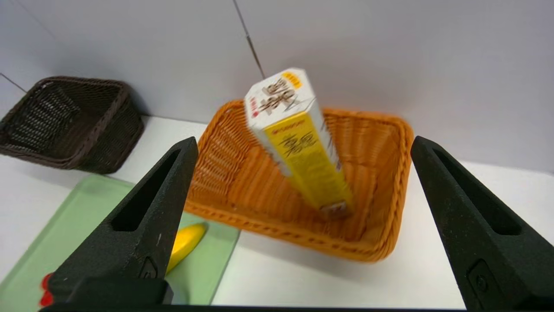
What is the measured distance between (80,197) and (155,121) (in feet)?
0.696

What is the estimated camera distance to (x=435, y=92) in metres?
0.322

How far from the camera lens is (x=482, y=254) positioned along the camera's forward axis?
74 millimetres

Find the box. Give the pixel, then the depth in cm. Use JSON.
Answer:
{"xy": [299, 142], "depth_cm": 24.4}

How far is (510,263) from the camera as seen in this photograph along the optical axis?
0.213 ft

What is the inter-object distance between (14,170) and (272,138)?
74.9 centimetres

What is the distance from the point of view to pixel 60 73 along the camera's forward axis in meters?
0.622

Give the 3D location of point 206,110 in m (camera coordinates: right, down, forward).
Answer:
(-0.138, -0.091, 0.534)

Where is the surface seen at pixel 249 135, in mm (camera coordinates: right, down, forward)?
(-51, -39, 486)

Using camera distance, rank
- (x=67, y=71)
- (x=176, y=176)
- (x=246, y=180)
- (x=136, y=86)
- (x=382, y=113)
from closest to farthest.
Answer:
(x=176, y=176), (x=382, y=113), (x=246, y=180), (x=136, y=86), (x=67, y=71)

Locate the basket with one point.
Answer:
(380,181)

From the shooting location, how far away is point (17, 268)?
1.605ft

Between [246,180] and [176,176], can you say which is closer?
[176,176]

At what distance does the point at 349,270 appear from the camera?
361 mm

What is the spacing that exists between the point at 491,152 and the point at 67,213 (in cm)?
72.1

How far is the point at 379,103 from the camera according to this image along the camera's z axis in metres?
0.365

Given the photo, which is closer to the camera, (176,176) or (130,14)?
(176,176)

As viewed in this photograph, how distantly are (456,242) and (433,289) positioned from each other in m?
0.301

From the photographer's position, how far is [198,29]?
0.365 m
